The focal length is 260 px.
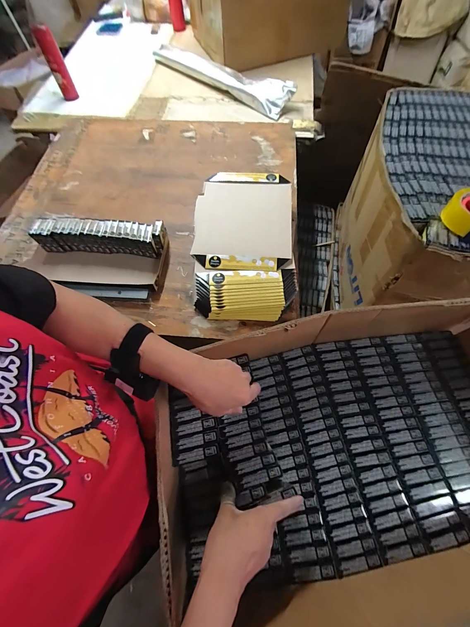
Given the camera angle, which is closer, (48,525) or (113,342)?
(48,525)

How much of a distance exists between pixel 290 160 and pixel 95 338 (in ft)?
2.95

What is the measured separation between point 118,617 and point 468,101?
79.85 inches

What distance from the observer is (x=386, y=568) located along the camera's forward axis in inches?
15.63

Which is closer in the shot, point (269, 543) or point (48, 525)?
point (48, 525)

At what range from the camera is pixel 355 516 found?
1.421 ft

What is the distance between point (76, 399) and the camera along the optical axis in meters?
0.28

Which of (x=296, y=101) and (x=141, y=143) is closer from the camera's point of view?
(x=141, y=143)

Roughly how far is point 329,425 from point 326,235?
890mm

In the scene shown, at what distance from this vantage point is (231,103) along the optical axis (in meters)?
1.16

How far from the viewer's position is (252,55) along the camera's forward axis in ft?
4.54

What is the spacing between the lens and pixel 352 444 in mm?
481

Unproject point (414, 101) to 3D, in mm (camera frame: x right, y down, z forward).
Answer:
(512, -605, 753)

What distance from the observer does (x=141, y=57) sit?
5.389 ft

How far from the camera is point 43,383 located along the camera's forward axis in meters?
0.24

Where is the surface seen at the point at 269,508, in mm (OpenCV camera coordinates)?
(47, 261, 353)

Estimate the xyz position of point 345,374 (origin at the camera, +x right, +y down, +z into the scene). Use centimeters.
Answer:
(22.2, 12.3, 53.0)

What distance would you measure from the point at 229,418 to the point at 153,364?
18.2cm

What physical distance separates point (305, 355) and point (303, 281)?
57.6 cm

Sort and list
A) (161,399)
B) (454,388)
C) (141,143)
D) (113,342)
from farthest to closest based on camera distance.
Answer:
(141,143) > (454,388) > (161,399) > (113,342)

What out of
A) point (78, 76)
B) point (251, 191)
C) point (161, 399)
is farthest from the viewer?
point (78, 76)

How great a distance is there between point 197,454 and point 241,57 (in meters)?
1.87

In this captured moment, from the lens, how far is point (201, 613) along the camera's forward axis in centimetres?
26.5
